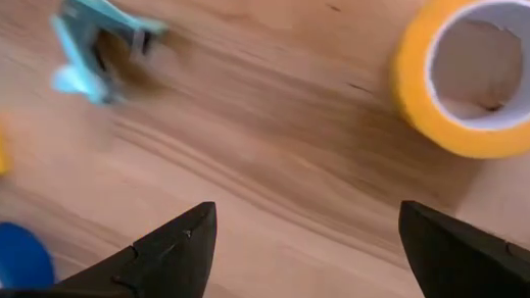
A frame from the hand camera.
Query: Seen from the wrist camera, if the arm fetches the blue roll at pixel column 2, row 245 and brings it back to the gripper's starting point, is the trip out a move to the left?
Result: yes
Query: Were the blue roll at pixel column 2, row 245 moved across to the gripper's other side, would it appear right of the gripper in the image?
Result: yes
